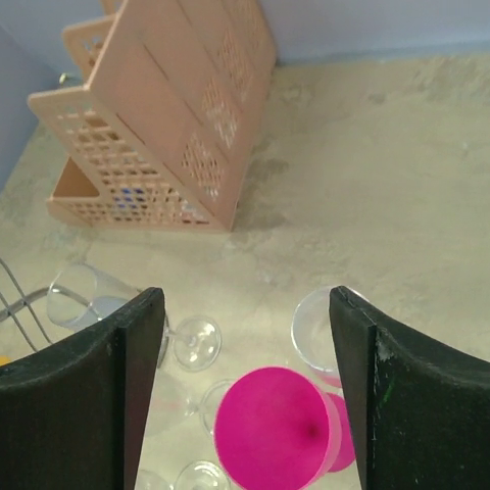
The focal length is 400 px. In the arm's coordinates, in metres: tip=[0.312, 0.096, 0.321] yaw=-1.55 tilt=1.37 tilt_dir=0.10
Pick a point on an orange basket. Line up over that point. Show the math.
Orange basket: at (157, 130)
Going straight down, the gripper lands at: (327, 359)
Offset right in the picture ≈ -0.145 m
Offset up in the picture ≈ 0.232 m
Picture right, in the arm's axes = (cos(yaw), sin(yaw)) = (cos(-1.55), sin(-1.55)) = (0.021, -1.000)
Picture up, in the arm's axes = (-sin(yaw), cos(yaw)) = (1.000, 0.021)
Move = offset right × picture right + offset up × picture up = -0.145 × (0.021, -1.000) + 0.232 × (1.000, 0.021) = (0.229, 0.150) m
Goal = tip + move = (0.312, 0.096) + (0.229, 0.150) = (0.541, 0.246) m
Length of the move = √(0.229² + 0.150²) = 0.274 m
Lined up already (within 0.02 m)? 0.274 ≥ 0.02, so no
